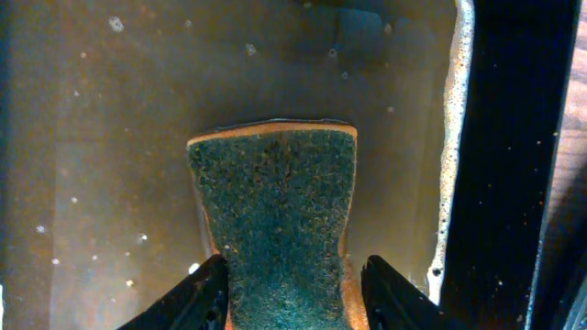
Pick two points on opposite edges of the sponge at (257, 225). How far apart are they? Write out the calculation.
Actual size ≈ 4.1 cm
Edges: (207, 225), (345, 225)
Size in pixels = 345 - 207 = 138 px
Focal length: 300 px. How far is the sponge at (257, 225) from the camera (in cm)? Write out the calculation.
Distance from the camera = focal length * actual size / size in pixels = 300 * 4.1 / 138 = 8.9 cm
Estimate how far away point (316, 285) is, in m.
0.09
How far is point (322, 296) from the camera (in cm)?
9.1
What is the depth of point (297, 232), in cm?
8.9
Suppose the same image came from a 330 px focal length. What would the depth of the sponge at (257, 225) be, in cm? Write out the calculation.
Distance from the camera = focal length * actual size / size in pixels = 330 * 4.1 / 138 = 9.8 cm
